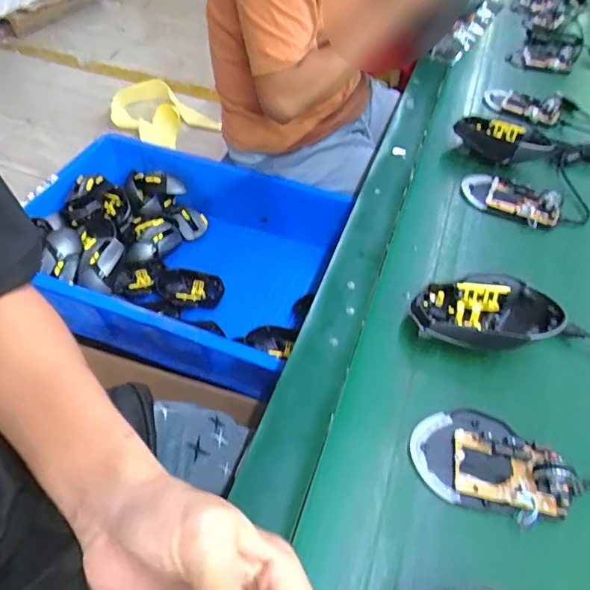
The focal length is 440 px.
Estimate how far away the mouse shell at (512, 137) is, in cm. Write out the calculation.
Edges: (453, 130), (554, 155)
True size ≈ 13.5 cm
Apparent size = √((554 − 453)² + (155 − 130)²) = 104 px
Depth = focal length × true size / apparent size = 440 × 13.5 / 104 = 57.1 cm
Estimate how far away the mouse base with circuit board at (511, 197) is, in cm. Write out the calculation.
Edges: (460, 186), (561, 214)
True size ≈ 12.2 cm
Apparent size = √((561 − 460)² + (214 − 186)²) = 105 px
Depth = focal length × true size / apparent size = 440 × 12.2 / 105 = 51.1 cm
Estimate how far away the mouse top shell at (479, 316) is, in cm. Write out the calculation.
Edges: (409, 313), (565, 313)
True size ≈ 13.9 cm
Apparent size = 565 − 409 = 156 px
Depth = focal length × true size / apparent size = 440 × 13.9 / 156 = 39.2 cm
